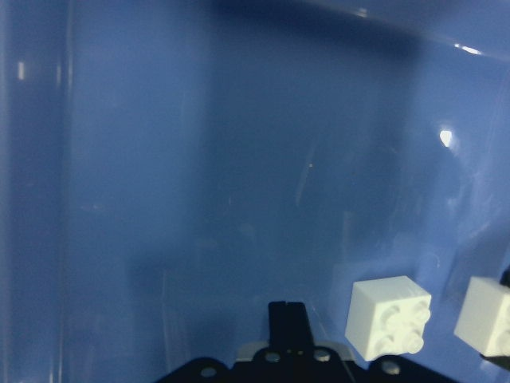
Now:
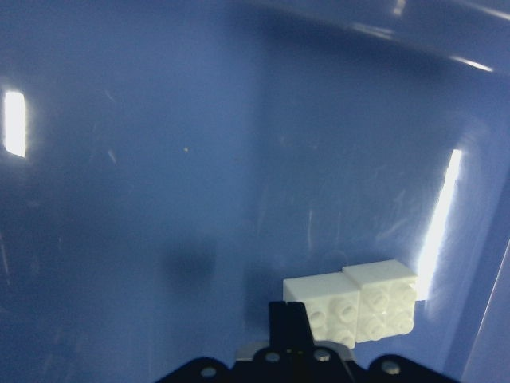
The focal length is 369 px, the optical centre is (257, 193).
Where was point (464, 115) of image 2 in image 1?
out of view
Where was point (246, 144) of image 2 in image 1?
[358, 161]
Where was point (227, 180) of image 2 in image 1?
[339, 196]
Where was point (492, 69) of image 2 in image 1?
out of view
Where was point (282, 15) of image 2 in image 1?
[399, 37]
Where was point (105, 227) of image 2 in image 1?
[230, 246]
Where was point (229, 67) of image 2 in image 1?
[350, 88]
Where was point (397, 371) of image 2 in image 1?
on the gripper
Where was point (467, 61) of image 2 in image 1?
out of view
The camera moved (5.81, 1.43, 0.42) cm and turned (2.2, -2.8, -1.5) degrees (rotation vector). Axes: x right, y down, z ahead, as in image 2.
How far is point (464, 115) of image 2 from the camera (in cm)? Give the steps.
In image 1: out of view, so can't triangulate
Depth by eye ≈ 18.5 cm
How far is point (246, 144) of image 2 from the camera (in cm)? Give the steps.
In image 1: (358, 161)
Lens distortion: small
Without the rotation = (358, 161) rotated by (-2.2, 2.8, 1.5) degrees = (378, 178)
Disparity in x = 378 - 246 = 132 px
Pixels from centre = 378 - 257 = 121 px
Depth = (focal length * move right - pixels from centre * move ahead) / disparity = (369 * 5.81 - 121 * 0.42) / 132 = (2143.89 - 50.82) / 132 = 2093.07 / 132 = 15.9 cm
